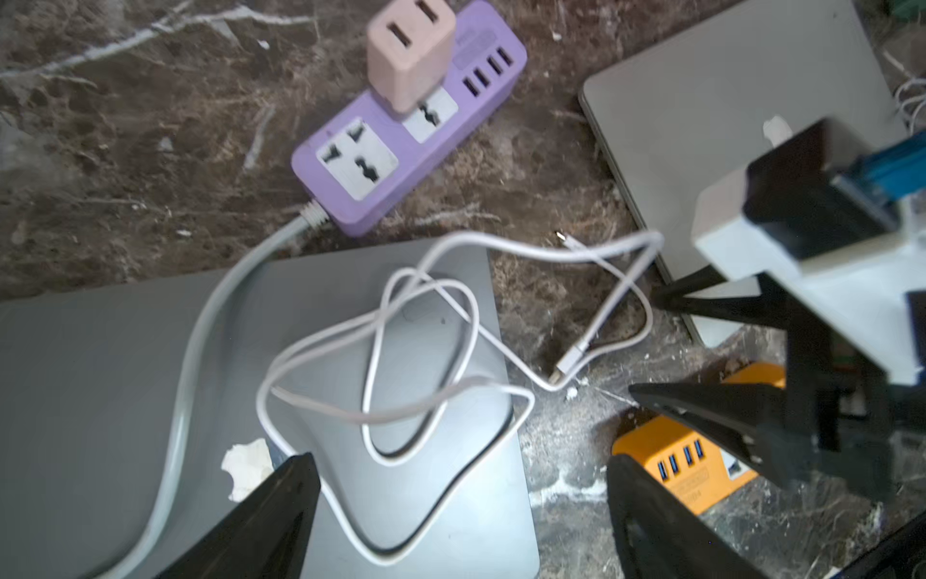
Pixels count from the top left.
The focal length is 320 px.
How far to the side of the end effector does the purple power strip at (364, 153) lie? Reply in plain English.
53 mm to the left to line up with the purple power strip at (364, 153).
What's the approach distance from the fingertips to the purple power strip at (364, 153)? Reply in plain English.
It's 135 mm.
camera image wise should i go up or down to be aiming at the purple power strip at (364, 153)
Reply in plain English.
Move the hand up.
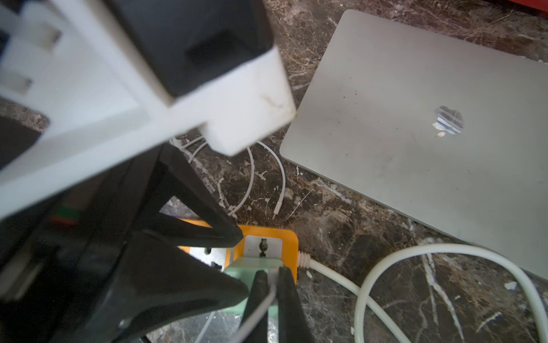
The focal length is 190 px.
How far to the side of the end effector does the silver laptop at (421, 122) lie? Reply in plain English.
157 mm to the right to line up with the silver laptop at (421, 122).
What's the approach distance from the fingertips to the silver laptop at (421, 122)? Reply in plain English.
It's 143 mm.
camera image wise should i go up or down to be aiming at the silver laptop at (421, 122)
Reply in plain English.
Move the hand up.
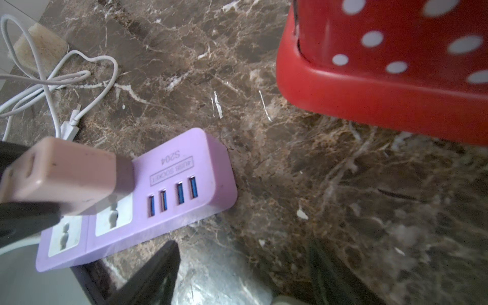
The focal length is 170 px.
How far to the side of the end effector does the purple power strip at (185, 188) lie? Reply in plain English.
35 mm to the left to line up with the purple power strip at (185, 188).
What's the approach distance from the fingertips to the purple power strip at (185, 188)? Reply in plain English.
It's 20 mm.
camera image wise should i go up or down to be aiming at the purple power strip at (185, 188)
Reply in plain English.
Move the hand up.
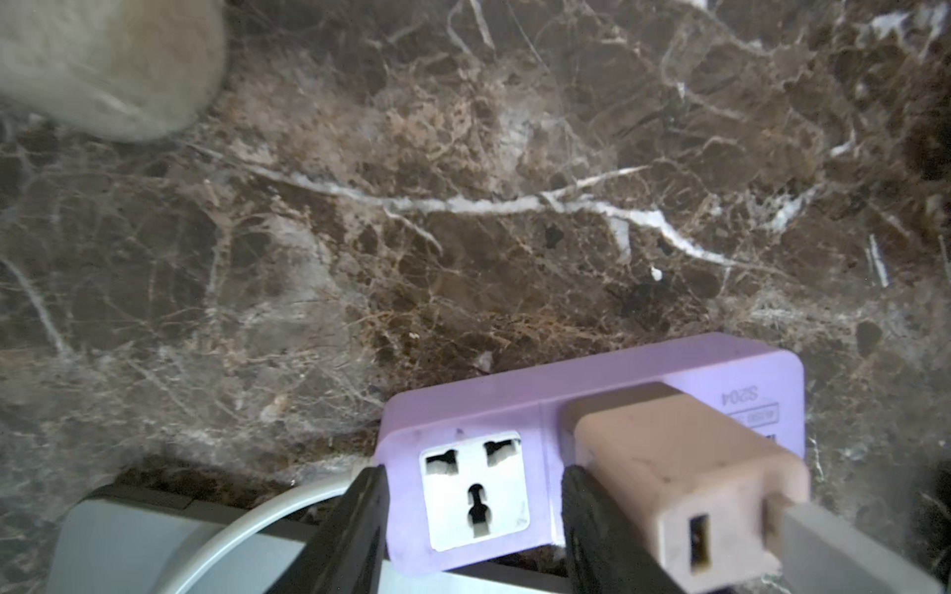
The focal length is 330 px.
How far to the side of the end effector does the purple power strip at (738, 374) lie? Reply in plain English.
96 mm to the right to line up with the purple power strip at (738, 374).
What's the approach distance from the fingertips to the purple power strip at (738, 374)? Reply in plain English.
It's 32 mm.
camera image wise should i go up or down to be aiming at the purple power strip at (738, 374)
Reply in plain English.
Move the hand up.
